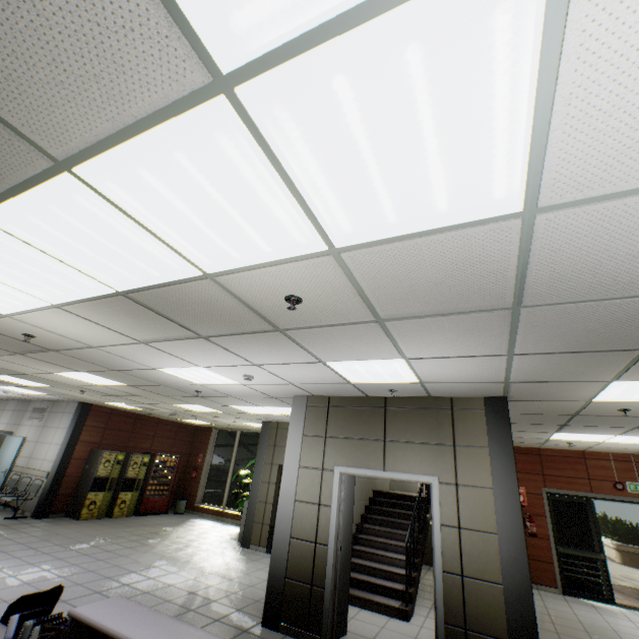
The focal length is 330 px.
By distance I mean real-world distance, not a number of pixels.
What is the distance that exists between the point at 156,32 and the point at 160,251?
52.4 inches

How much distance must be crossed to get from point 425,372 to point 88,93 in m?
3.74

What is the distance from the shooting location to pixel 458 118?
116 centimetres

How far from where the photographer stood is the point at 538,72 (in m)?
1.02

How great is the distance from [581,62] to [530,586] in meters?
4.91

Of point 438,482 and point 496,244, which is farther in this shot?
point 438,482

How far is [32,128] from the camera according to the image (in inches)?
55.1

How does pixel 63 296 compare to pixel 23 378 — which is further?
pixel 23 378

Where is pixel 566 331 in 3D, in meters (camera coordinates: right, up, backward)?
(1.96, -0.10, -2.56)

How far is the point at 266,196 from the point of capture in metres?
1.61

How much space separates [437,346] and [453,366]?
0.63m

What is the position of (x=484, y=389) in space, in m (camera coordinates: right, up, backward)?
(2.20, -0.93, -4.32)

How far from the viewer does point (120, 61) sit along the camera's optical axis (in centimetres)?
112

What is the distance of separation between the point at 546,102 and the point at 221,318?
106 inches

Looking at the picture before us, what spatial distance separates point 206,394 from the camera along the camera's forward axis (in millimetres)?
6969

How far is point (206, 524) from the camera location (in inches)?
438

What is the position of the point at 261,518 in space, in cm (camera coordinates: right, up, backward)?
(-158, -543, -890)

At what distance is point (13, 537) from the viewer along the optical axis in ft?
24.1

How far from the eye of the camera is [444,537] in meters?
4.20

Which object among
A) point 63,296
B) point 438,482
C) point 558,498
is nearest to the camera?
point 63,296

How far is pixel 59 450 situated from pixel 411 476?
11.0 meters

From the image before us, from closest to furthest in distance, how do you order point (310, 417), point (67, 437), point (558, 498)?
point (310, 417), point (558, 498), point (67, 437)

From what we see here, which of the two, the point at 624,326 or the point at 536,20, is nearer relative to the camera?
the point at 536,20
